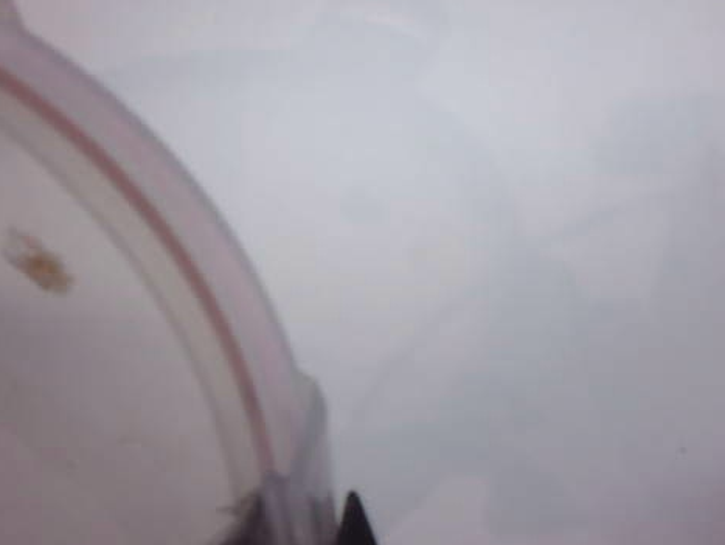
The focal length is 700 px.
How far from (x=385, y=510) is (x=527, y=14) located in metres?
0.17

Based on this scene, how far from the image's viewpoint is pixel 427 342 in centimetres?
21.3

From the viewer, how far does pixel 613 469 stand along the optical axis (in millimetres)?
217

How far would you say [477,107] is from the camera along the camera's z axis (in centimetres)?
22.8

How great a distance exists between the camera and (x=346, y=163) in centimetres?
21.8

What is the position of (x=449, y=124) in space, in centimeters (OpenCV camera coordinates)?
(2.8, -4.8, 22.6)

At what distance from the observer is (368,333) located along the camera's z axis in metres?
0.21

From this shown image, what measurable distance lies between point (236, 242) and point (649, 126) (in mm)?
145

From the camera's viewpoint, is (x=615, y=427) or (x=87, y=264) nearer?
(x=87, y=264)

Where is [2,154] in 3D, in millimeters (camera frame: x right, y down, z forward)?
(-101, -33, 199)

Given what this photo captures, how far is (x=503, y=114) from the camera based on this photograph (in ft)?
0.75

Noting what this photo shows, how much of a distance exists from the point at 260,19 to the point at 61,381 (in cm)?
12.2

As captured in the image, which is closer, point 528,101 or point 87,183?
point 87,183

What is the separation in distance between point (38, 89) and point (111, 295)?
0.213 ft

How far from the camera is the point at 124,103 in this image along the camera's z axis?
208 millimetres

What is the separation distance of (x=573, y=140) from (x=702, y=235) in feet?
0.18

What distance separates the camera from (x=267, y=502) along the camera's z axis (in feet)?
0.65

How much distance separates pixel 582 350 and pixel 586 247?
33 millimetres

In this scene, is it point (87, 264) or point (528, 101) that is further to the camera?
point (528, 101)

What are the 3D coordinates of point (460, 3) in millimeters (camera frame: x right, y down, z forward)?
(33, -91, 233)

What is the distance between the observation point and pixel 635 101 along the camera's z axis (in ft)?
0.78
